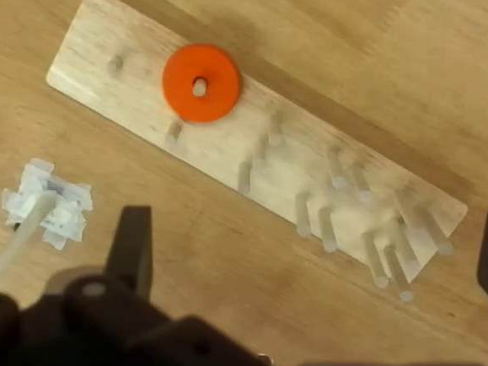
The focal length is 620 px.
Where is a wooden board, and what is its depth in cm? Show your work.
Pixel: (209, 148)
Edge pixels: (69, 27), (439, 253)
Apparent size = sqrt((439 - 69)**2 + (253 - 27)**2) = 434 px
True size ~ 21.6 cm
Depth = focal length * true size / apparent size = 620 * 21.6 / 434 = 30.9 cm
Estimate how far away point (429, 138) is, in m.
0.311
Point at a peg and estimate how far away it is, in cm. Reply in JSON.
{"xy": [200, 88], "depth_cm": 28.5}
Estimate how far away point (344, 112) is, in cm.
31.0
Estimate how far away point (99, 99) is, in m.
0.305
